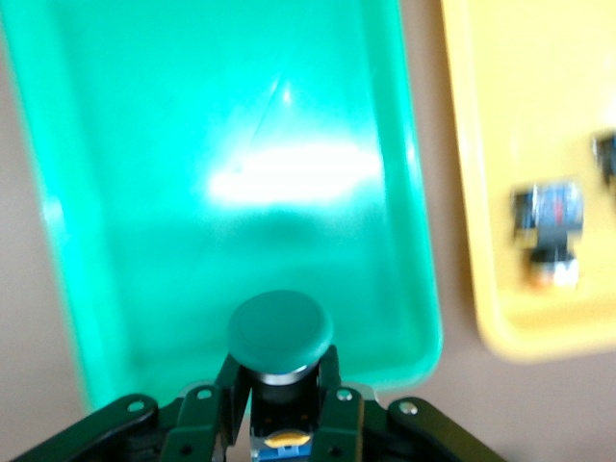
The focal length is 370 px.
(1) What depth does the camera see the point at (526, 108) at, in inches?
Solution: 10.9in.
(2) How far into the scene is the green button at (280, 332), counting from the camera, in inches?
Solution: 5.3in.
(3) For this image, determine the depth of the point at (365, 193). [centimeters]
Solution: 27.9cm.
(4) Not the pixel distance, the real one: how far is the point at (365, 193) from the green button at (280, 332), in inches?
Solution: 6.5in.
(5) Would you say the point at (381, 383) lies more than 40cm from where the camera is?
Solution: No.
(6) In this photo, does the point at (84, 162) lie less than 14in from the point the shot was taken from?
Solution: Yes.
